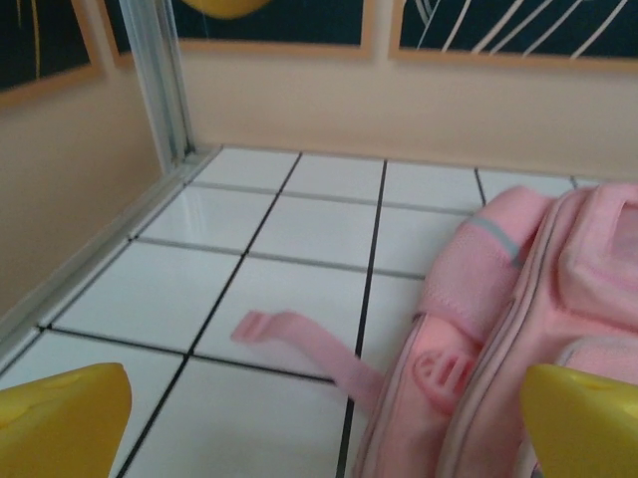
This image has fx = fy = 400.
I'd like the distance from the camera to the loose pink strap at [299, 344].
approximately 24.3cm
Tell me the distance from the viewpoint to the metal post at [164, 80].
approximately 46.4cm
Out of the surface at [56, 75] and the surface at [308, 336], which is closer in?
the surface at [308, 336]
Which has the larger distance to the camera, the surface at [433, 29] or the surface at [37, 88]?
the surface at [433, 29]
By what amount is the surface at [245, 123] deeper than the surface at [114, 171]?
approximately 8.3cm
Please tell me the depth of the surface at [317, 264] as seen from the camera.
approximately 30.5cm
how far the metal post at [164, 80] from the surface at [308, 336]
approximately 37.4cm
